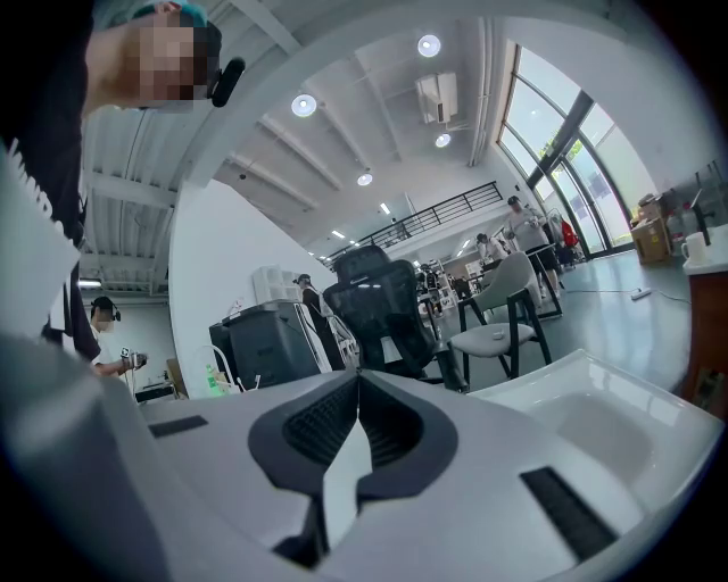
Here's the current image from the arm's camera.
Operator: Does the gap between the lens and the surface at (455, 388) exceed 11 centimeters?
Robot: yes
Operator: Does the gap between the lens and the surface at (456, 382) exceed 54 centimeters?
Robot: no
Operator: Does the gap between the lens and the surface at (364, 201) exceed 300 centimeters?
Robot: yes
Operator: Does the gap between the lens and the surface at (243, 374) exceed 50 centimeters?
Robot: yes
